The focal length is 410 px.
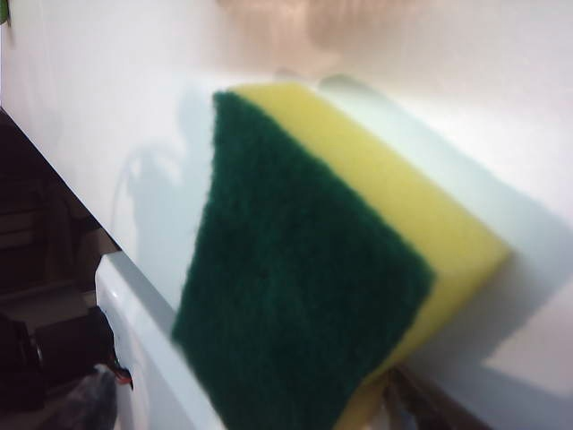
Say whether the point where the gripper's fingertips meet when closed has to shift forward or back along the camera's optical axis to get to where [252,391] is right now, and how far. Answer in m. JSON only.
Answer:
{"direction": "forward", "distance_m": 0.020}

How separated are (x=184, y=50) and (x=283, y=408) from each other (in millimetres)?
148

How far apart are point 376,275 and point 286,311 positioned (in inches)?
1.19

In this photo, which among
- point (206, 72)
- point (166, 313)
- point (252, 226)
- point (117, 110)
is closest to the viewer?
point (252, 226)

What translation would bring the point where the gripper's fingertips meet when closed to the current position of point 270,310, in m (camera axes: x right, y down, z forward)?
(0.004, -0.013, 0.005)

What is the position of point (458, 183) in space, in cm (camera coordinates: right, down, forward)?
(3.6, -0.7, 8.8)

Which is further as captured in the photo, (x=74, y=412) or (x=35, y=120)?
(x=35, y=120)

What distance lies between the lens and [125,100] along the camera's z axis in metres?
0.251

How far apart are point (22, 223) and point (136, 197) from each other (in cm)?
310.0

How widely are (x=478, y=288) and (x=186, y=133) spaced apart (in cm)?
14.7

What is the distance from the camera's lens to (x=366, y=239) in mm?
75

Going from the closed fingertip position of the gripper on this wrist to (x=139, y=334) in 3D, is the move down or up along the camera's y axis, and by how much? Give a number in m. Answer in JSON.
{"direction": "down", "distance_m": 0.061}

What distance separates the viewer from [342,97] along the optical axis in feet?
0.362

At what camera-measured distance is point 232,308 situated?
11.6 cm

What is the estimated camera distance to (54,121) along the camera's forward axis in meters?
0.450

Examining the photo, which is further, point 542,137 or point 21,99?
point 21,99

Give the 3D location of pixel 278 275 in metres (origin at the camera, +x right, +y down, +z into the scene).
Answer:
(-0.003, 0.014, 0.095)

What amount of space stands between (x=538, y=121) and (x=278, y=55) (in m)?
0.080

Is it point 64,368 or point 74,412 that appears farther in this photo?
point 64,368

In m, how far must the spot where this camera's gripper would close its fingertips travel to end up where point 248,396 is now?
0.028

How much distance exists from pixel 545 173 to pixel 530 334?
0.032 m

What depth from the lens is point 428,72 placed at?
3.51 inches

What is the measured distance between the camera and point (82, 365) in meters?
0.384

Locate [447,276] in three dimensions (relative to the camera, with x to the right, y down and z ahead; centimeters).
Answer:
(2.6, 1.0, 6.8)

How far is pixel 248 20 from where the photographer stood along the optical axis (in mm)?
137

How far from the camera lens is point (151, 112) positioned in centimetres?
22.0

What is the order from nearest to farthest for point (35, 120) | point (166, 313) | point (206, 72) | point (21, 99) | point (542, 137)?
point (542, 137) < point (206, 72) < point (166, 313) < point (35, 120) < point (21, 99)
